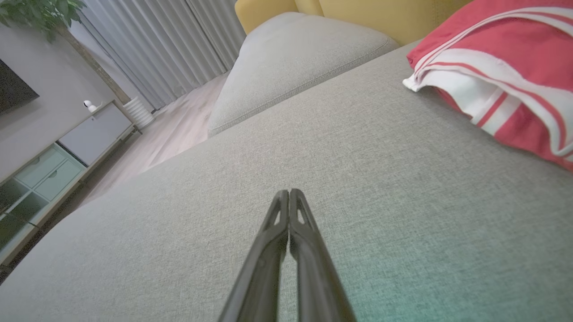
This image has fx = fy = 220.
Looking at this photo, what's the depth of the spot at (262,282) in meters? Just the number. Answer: 0.063
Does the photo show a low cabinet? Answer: Yes
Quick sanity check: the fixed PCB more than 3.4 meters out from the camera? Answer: Fixed PCB not found
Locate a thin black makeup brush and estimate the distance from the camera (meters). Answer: No thin black makeup brush visible
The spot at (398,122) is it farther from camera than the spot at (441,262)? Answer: Yes
